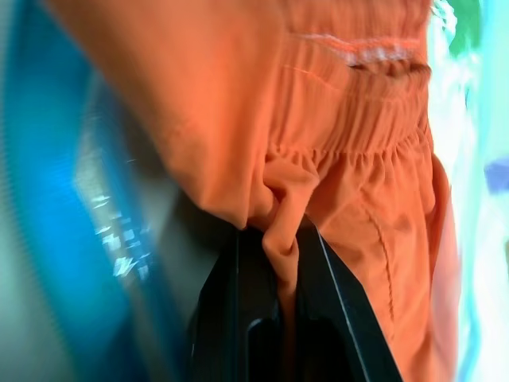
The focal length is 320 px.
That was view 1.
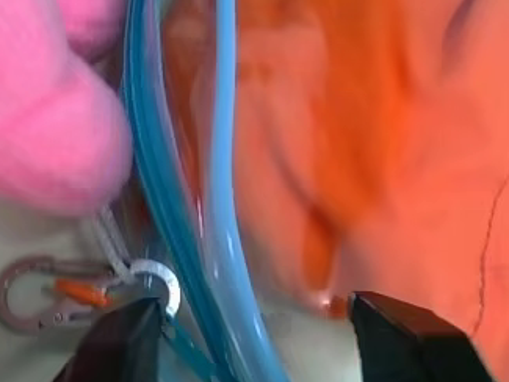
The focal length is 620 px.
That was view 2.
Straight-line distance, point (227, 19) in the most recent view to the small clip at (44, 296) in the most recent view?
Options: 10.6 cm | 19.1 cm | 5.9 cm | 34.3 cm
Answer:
5.9 cm
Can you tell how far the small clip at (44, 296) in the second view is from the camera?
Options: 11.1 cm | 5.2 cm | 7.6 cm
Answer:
11.1 cm
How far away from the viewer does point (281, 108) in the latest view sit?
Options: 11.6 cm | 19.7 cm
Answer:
11.6 cm
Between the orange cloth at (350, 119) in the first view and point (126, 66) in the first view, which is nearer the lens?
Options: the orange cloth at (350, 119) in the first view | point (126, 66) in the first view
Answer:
point (126, 66) in the first view
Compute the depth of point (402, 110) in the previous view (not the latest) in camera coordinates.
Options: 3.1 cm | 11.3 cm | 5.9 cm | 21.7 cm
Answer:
11.3 cm
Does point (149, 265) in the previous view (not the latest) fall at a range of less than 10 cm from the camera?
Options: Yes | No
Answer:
Yes
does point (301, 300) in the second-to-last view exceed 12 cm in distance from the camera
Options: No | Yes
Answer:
No
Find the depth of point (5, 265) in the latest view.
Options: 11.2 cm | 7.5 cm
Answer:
11.2 cm
